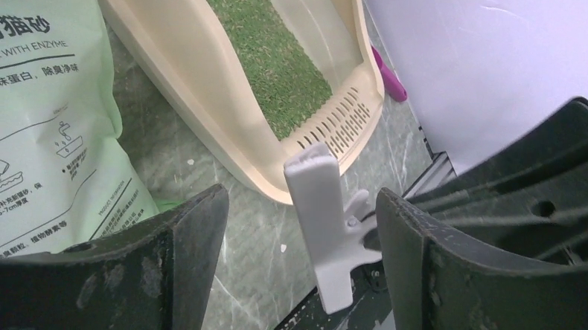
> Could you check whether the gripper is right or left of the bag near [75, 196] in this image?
right
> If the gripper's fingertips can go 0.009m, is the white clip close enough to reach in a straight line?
No.
